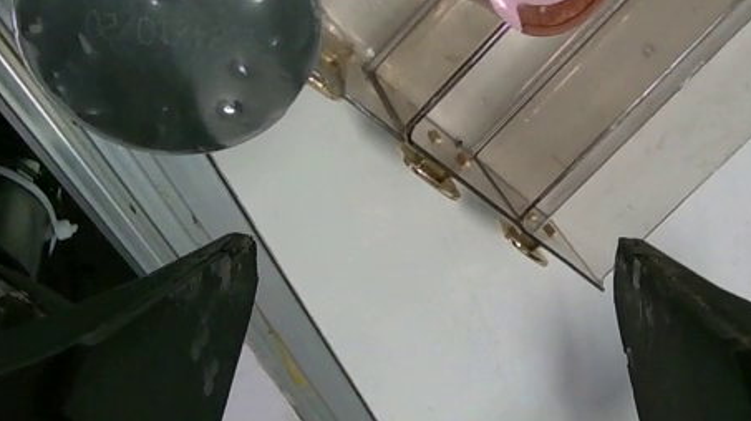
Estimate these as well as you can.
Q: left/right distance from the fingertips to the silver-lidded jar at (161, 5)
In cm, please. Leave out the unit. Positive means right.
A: -5.1
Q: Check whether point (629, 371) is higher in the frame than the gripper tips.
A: no
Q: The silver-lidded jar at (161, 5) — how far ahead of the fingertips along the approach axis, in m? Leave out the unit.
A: 0.021
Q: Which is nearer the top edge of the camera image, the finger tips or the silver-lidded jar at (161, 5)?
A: the silver-lidded jar at (161, 5)
